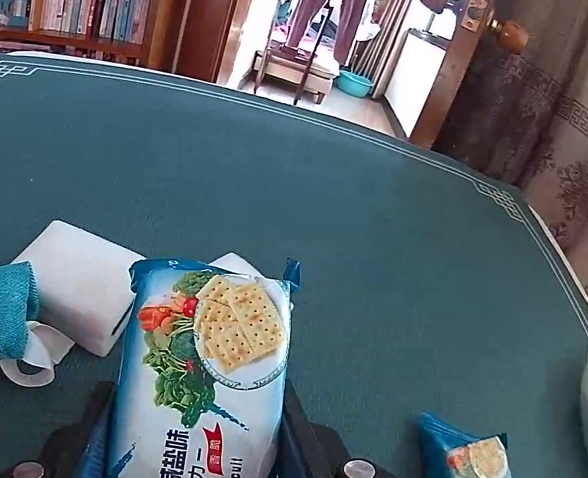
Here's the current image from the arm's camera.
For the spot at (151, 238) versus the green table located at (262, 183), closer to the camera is the spot at (151, 238).
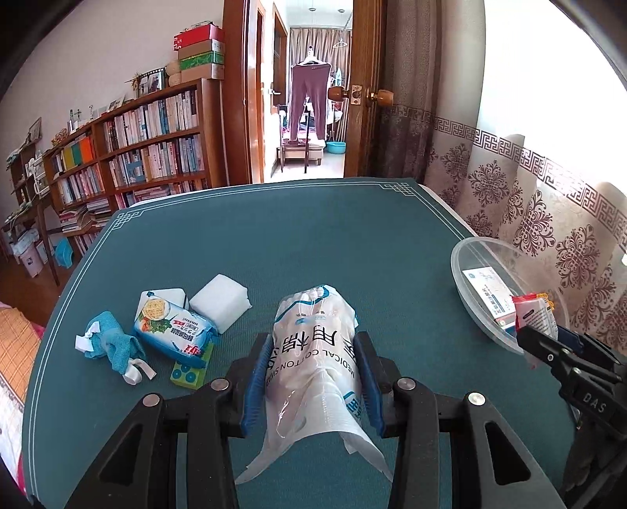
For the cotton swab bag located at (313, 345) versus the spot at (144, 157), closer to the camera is the cotton swab bag located at (313, 345).
